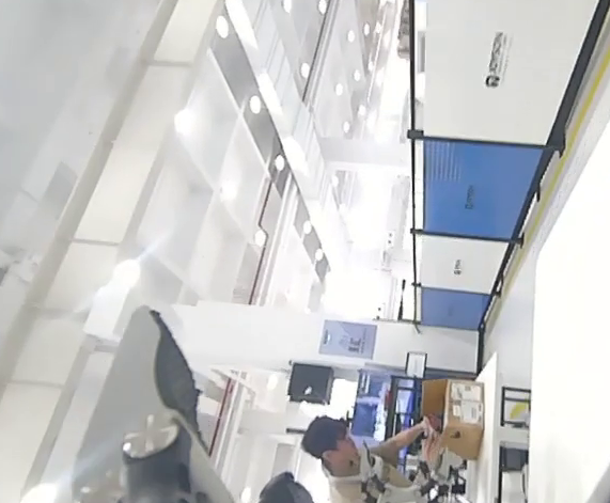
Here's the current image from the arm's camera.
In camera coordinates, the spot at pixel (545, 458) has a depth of 633 millimeters.
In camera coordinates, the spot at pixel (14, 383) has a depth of 3789 millimeters.
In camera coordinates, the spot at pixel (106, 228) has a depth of 3913 millimeters.
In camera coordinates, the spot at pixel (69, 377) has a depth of 3759 millimeters.
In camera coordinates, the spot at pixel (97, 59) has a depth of 3741 millimeters.
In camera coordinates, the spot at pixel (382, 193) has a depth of 5478 millimeters.
